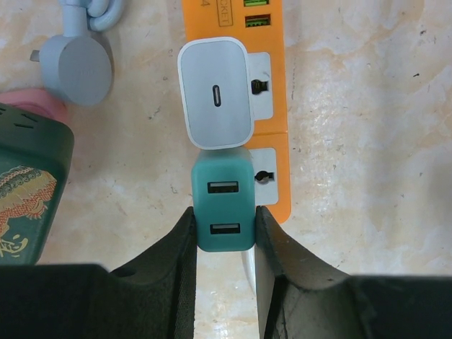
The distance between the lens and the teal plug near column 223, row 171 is 125 mm.
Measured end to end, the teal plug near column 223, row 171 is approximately 43 mm.
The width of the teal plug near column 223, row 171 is 25 mm.
